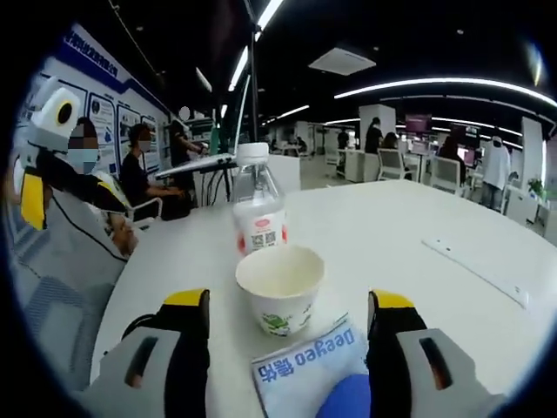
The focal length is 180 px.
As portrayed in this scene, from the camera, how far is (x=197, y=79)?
1096 mm

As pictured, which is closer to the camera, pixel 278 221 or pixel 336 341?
pixel 336 341

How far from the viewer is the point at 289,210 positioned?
497mm

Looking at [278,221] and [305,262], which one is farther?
[278,221]

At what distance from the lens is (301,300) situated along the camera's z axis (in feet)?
0.398

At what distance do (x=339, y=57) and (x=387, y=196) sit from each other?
2945mm

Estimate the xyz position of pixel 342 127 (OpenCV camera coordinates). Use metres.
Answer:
(1.755, -2.636, 5.141)

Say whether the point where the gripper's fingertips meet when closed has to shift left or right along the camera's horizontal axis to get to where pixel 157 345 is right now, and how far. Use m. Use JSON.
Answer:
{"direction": "left", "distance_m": 0.063}

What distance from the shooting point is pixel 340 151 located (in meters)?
4.180

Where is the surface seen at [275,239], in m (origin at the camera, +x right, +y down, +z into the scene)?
(-0.011, 0.027, 0.183)

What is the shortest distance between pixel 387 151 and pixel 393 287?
2.647 metres

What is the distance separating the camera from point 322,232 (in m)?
0.365

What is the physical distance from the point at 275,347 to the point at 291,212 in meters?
0.362

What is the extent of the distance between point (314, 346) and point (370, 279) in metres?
0.140

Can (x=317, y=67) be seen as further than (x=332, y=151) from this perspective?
No

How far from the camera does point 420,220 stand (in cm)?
38.4

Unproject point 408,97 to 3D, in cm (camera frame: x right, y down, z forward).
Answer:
(355.3, -333.7, 367.4)

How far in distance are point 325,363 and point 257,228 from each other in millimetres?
140

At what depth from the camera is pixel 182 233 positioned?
1.250ft

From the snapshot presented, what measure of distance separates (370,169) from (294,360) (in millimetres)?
3504

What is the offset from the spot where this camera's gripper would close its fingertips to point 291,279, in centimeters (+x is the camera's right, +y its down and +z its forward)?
(-0.7, -0.1, 1.4)

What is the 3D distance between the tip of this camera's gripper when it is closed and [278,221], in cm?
7.3

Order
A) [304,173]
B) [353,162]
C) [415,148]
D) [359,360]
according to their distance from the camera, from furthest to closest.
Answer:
1. [304,173]
2. [353,162]
3. [415,148]
4. [359,360]

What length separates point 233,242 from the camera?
1.126 feet

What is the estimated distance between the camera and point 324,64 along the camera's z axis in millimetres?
2429

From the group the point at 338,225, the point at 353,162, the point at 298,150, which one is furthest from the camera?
the point at 298,150

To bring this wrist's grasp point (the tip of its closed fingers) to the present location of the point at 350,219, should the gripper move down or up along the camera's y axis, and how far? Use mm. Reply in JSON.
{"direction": "up", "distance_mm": 38}
